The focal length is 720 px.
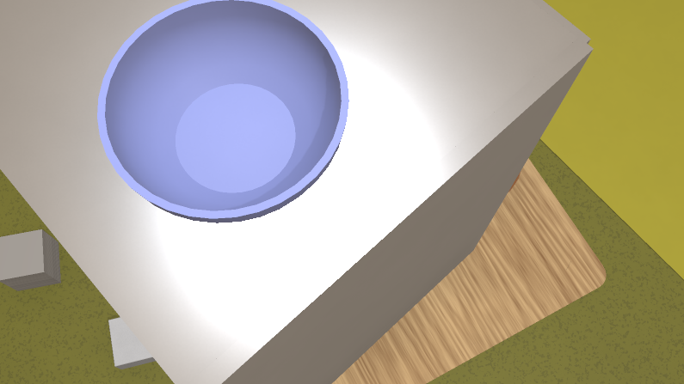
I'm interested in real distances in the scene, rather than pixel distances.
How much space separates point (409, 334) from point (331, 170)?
33.0 centimetres

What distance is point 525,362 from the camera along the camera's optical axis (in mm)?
600

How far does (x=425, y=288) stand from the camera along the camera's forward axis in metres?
0.57

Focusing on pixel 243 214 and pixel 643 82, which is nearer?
pixel 243 214

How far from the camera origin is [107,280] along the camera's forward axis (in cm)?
29.1

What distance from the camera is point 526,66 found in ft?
1.07

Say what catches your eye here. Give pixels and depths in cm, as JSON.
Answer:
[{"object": "bowl", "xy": [224, 107], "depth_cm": 31.5}, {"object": "cube", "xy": [28, 260], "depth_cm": 59.3}]

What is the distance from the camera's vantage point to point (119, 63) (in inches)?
11.21

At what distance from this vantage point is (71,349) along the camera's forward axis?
604 mm

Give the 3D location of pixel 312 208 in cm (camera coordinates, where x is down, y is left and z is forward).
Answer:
(0.7, 1.2, 30.2)

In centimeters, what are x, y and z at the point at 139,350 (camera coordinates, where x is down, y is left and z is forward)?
(13.0, 16.5, 58.4)

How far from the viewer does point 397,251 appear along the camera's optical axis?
34.7 cm

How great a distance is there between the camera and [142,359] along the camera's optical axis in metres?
0.58

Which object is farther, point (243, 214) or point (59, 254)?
point (59, 254)

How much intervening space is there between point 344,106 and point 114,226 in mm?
110

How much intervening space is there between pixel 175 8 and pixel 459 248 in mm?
316

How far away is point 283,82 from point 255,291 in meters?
0.09

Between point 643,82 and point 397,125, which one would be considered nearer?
point 397,125
